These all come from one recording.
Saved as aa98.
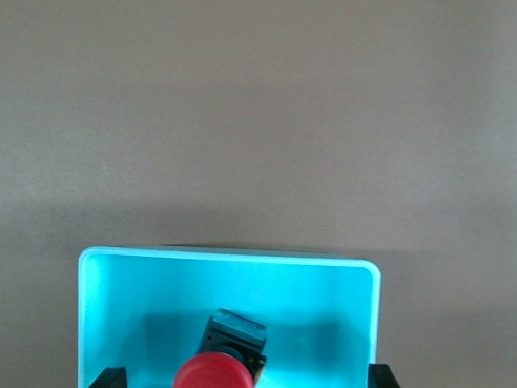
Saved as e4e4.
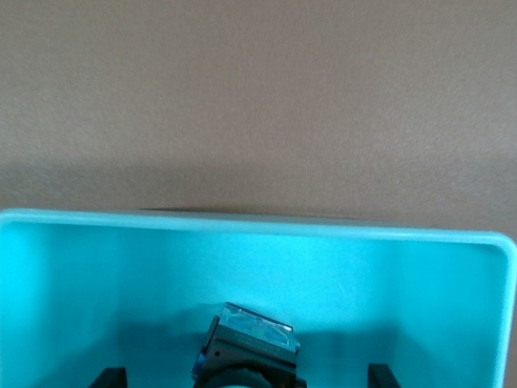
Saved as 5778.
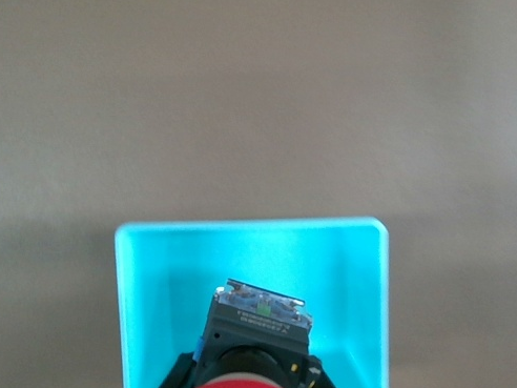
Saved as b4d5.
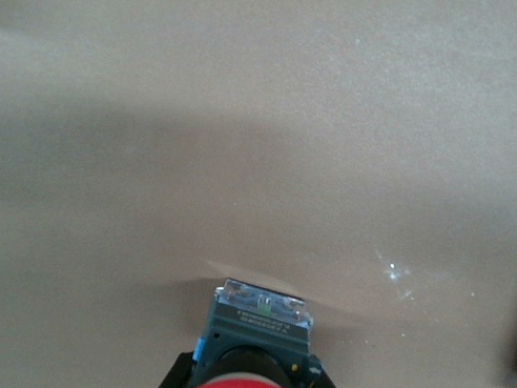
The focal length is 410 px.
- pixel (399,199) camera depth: 153 millimeters.
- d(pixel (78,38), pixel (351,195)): 109 millimeters.
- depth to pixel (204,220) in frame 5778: 285 millimeters.
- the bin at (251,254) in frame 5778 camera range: 284 millimeters.
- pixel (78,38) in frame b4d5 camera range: 141 millimeters.
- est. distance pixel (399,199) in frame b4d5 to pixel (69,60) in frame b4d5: 127 millimeters.
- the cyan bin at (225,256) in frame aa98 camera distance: 194 millimeters.
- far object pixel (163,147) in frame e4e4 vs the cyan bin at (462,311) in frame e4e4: Pixel (163,147) in frame e4e4.
